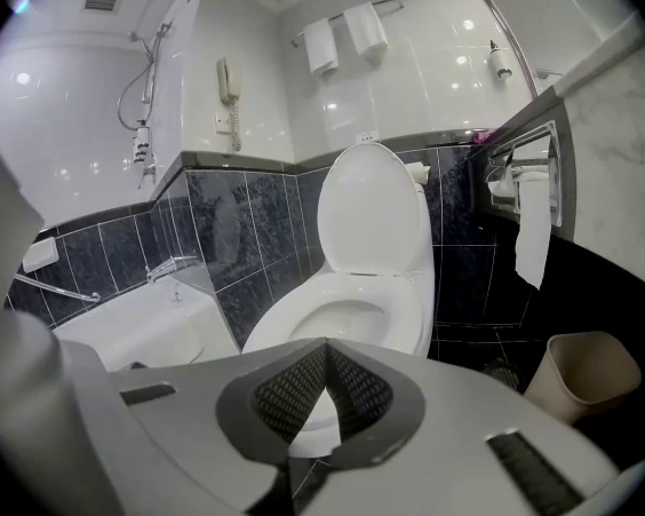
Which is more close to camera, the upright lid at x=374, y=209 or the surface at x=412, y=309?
the surface at x=412, y=309
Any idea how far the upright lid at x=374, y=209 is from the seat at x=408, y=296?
28.7 cm
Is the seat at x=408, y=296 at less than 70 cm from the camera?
yes
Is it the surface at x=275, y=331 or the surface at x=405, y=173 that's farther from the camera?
the surface at x=405, y=173
